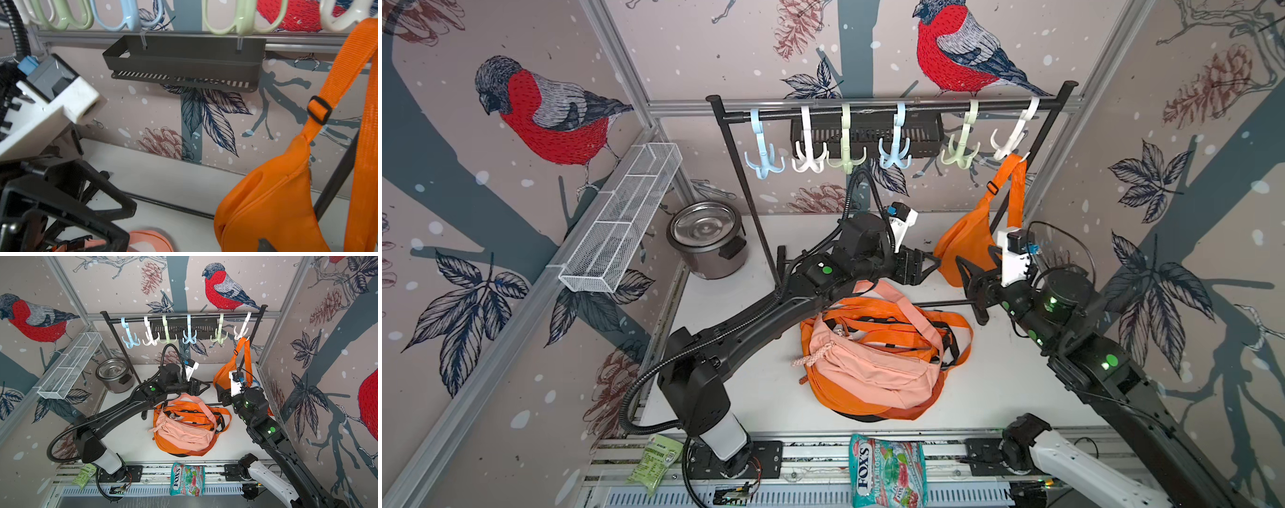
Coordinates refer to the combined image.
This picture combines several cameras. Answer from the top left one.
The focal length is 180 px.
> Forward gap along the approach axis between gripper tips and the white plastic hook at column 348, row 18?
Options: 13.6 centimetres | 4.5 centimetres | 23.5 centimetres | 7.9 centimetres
13.6 centimetres
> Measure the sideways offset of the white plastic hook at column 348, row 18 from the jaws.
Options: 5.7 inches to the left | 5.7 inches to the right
5.7 inches to the right
